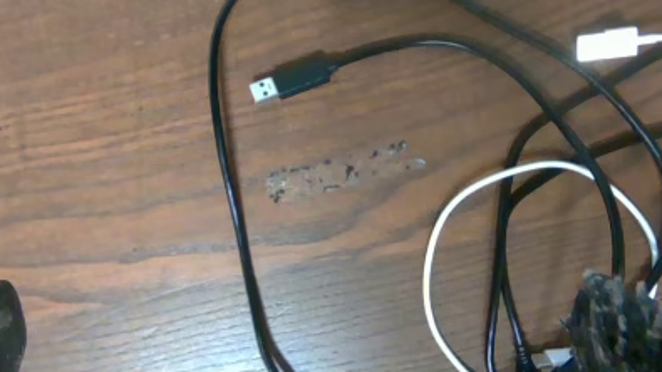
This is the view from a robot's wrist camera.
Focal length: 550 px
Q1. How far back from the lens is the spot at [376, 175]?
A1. 11.1in

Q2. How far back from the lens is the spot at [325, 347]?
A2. 11.2in

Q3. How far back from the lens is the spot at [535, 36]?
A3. 11.0in

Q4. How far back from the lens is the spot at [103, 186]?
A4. 11.1in

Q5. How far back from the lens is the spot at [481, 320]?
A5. 11.1in

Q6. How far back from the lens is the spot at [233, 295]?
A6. 11.2in

